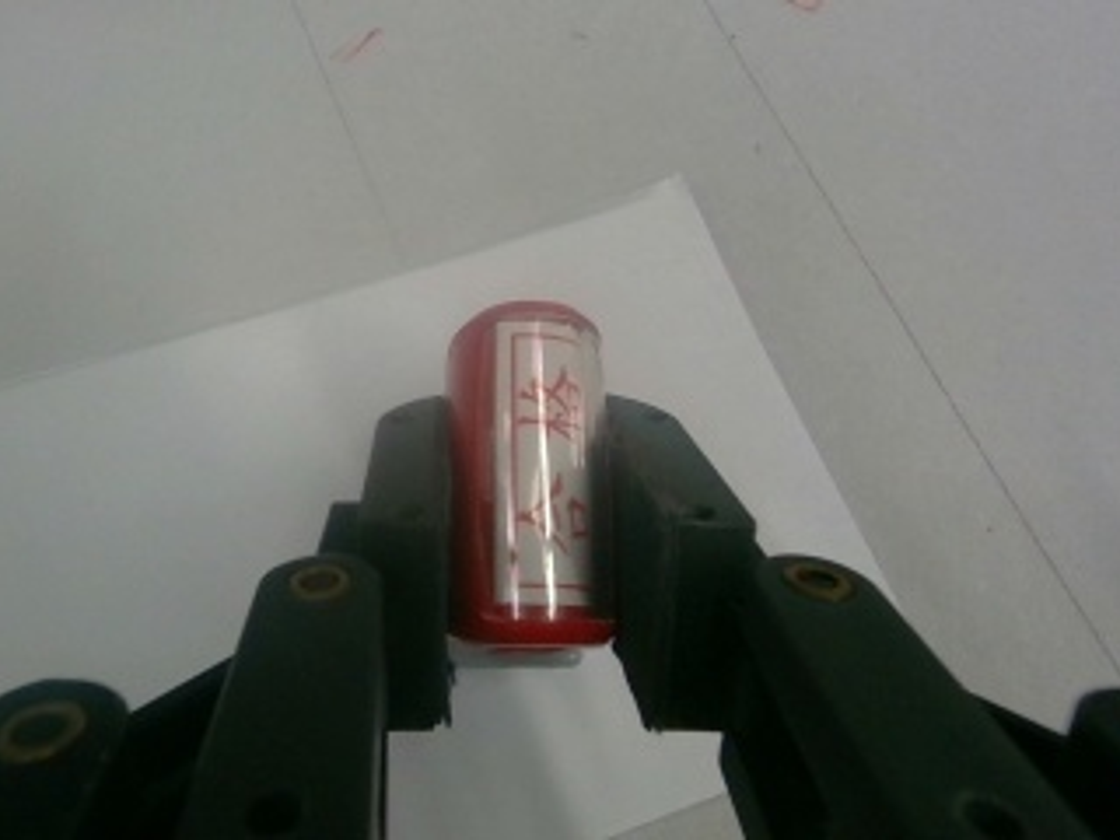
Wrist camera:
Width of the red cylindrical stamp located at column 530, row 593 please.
Around 1.6 cm across.
